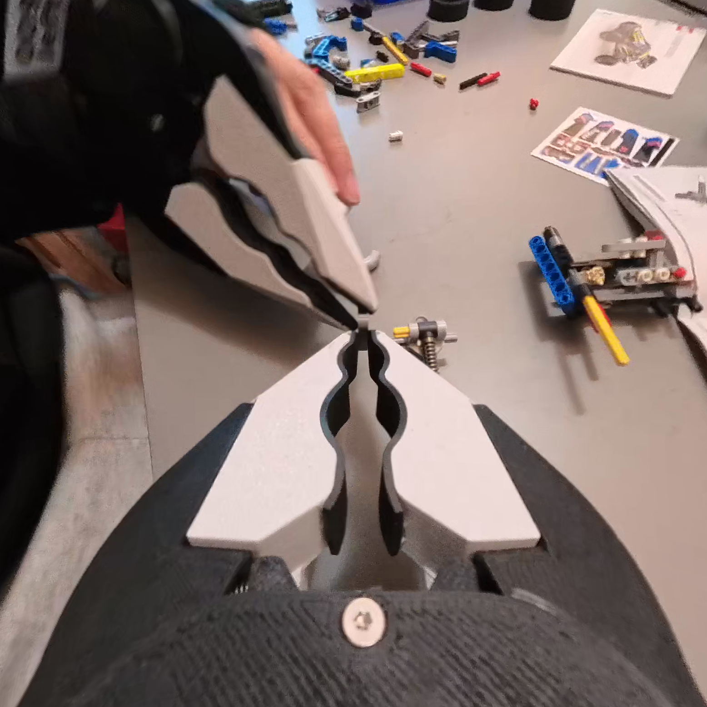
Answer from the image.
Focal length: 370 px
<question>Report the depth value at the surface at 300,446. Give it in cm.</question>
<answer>8.2 cm.</answer>
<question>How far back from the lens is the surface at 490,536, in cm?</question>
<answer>Around 6.3 cm.</answer>
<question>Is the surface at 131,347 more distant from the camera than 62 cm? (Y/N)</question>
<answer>N</answer>
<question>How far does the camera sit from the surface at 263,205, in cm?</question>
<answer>Close to 19.6 cm.</answer>
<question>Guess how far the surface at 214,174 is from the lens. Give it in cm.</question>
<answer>About 16.8 cm.</answer>
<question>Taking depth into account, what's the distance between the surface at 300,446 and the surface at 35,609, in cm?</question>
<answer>They're about 20.5 cm apart.</answer>
